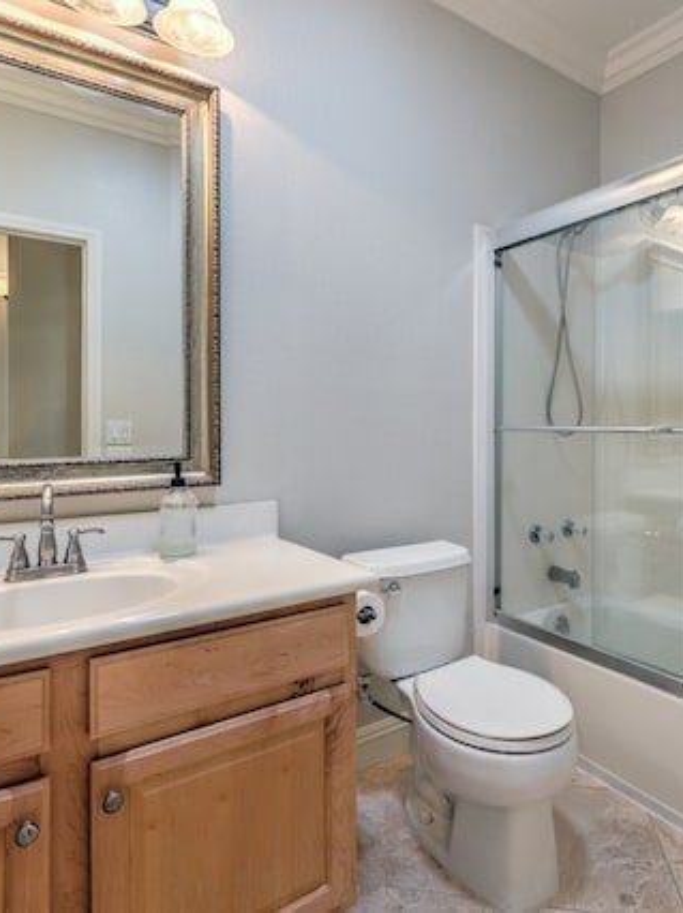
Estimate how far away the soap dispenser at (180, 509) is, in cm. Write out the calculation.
Endpoints: (179, 461), (177, 558)
Actual size: about 23.5 cm
Size in pixels = sqrt((179 - 177)^2 + (558 - 461)^2) = 97 px
Focal length: about 600 px
Depth = focal length * actual size / size in pixels = 600 * 23.5 / 97 = 145.4 cm
